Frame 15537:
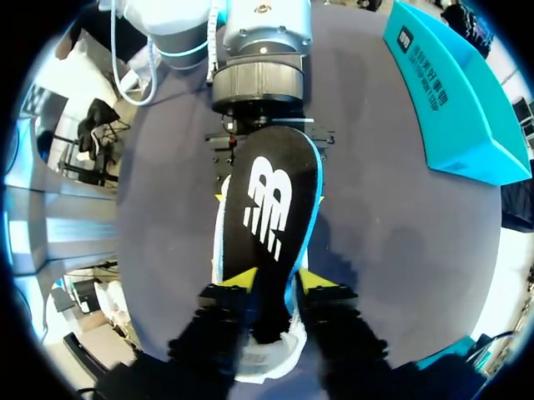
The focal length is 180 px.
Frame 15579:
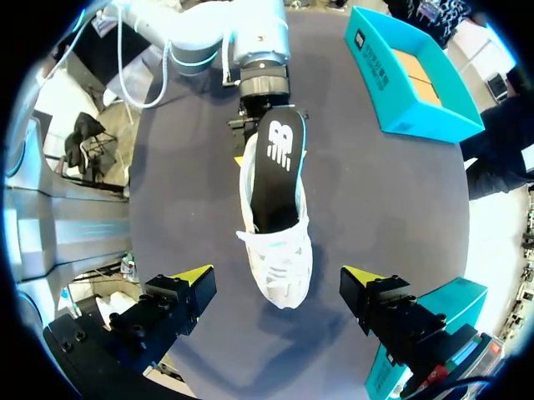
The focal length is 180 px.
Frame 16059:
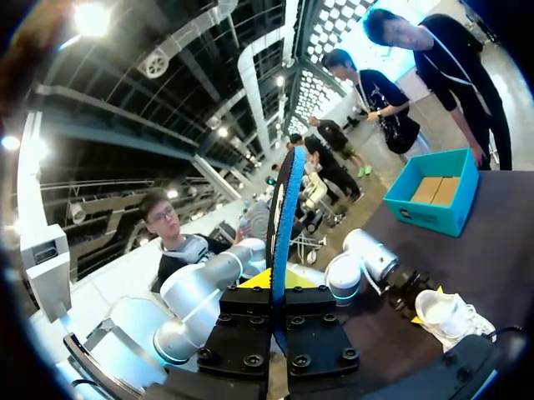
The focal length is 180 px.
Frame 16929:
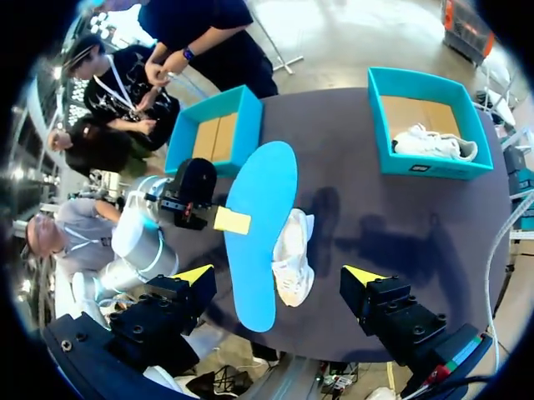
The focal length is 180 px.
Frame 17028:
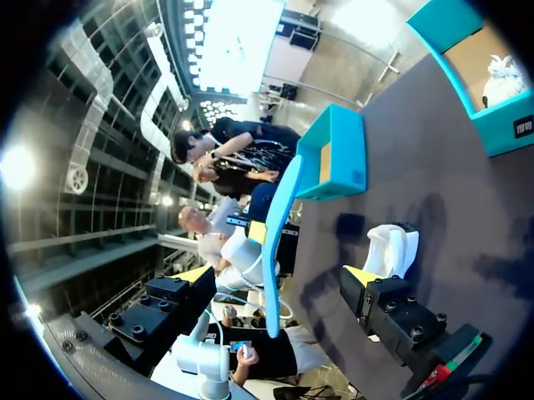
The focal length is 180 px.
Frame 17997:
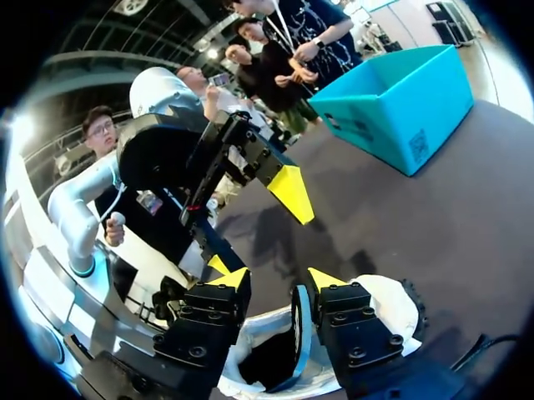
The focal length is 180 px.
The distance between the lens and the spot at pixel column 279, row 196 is 0.116 m.
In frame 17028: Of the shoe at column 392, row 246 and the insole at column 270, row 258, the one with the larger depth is the shoe.
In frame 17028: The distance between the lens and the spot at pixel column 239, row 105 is 6.098 m.
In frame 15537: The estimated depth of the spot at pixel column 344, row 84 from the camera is 0.231 m.
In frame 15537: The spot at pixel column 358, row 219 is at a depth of 0.218 m.
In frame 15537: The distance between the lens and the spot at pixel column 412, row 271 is 0.198 m.
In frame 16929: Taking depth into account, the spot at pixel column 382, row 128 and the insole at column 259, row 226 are 0.395 m apart.
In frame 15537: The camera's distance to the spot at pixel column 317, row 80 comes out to 0.239 m.
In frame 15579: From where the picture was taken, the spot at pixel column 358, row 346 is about 0.298 m away.
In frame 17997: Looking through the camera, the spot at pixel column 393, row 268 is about 0.172 m away.
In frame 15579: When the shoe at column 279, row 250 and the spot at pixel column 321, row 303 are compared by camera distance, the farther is the spot at pixel column 321, row 303.
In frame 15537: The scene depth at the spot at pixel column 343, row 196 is 0.223 m.
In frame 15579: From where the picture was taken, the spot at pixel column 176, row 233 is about 0.338 m away.
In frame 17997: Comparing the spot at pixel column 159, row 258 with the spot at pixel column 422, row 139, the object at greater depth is the spot at pixel column 159, row 258.
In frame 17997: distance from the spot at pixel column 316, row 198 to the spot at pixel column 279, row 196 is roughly 0.279 m
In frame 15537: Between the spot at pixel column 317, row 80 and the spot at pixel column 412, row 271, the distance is 0.347 m.
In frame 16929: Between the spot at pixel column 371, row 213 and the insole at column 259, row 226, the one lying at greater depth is the spot at pixel column 371, row 213.
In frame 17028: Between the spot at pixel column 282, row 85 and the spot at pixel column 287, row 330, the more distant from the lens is the spot at pixel column 282, row 85.
